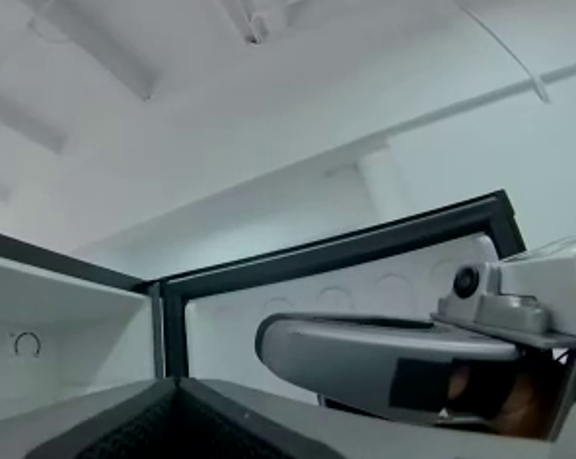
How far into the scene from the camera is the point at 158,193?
8.771 ft

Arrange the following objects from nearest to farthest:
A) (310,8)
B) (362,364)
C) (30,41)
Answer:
(362,364), (30,41), (310,8)

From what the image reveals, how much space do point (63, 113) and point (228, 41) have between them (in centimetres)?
208.9

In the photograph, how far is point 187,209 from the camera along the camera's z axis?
105.03 inches

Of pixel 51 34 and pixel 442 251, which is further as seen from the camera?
pixel 51 34

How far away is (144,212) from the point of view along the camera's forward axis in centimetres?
266.7

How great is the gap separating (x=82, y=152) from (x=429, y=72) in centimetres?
375.0

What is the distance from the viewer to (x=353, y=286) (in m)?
0.340

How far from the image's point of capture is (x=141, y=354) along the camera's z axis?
0.342 meters

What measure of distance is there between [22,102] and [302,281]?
3.761 metres

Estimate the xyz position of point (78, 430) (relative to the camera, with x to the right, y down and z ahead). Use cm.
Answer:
(-4.8, 5.3, 5.2)

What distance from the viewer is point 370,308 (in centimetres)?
33.4

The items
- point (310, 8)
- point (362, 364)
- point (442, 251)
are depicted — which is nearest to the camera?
point (362, 364)

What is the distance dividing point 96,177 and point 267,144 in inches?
80.58

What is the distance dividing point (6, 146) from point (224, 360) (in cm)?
422.4

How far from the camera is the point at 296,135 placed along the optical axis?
247.6cm

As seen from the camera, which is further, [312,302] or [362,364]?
[312,302]

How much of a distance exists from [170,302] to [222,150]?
2.437 meters

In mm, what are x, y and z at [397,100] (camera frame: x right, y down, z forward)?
(892, -981, 2304)

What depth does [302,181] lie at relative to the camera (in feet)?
9.038

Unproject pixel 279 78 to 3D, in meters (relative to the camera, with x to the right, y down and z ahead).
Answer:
(-0.016, -1.374, 2.613)

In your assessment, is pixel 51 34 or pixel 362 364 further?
pixel 51 34

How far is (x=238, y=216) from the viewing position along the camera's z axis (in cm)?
302.6
